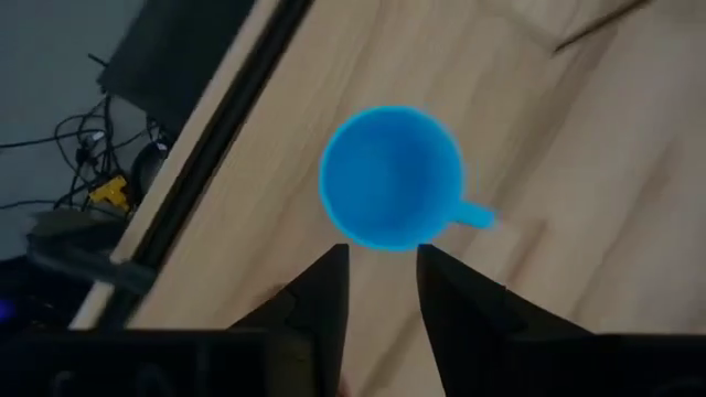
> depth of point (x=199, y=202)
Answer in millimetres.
About 296mm
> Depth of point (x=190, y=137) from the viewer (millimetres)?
About 315mm
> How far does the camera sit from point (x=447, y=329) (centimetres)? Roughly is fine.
About 8cm
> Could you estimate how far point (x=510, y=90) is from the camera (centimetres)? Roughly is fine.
About 31cm
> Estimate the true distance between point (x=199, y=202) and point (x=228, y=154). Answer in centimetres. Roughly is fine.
About 5cm
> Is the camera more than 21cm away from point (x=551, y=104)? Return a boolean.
True
